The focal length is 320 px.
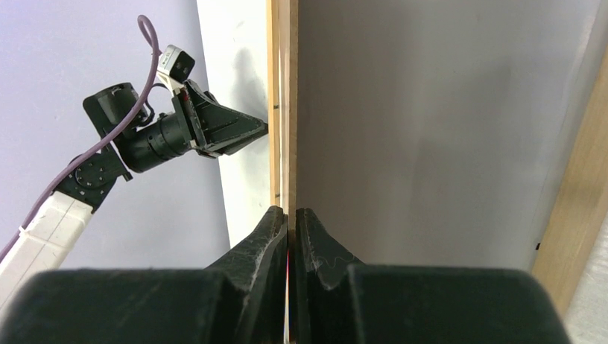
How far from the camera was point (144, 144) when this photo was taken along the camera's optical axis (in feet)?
1.44

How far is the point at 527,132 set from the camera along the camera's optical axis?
0.17 metres

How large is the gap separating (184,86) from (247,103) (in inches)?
4.34

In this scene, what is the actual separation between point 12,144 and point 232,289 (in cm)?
74.6

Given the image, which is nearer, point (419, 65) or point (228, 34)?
point (419, 65)

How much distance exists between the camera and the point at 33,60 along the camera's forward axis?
1.864 ft

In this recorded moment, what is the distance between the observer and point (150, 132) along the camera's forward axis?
1.443 feet

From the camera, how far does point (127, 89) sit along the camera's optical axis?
43.4 cm

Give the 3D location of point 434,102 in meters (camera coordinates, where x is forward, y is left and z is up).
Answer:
(0.214, -0.086, 0.046)

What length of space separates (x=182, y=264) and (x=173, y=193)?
0.17 m

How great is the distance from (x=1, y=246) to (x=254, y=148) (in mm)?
520

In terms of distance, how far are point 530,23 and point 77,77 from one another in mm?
712

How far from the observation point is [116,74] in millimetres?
636

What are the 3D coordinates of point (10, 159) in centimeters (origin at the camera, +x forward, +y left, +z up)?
(57.3, 53.8, 2.3)

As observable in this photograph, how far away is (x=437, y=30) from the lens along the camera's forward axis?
20.5 centimetres

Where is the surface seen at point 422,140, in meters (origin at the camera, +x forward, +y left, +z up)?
(0.227, -0.083, 0.022)

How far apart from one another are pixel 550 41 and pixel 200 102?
0.38 m

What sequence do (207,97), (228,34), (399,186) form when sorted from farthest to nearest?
(228,34), (207,97), (399,186)

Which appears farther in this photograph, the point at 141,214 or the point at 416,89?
the point at 141,214

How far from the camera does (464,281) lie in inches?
1.30

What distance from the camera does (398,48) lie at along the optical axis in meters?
0.23

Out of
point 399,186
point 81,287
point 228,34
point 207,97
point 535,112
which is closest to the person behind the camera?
point 81,287

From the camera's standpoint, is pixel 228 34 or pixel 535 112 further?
pixel 228 34
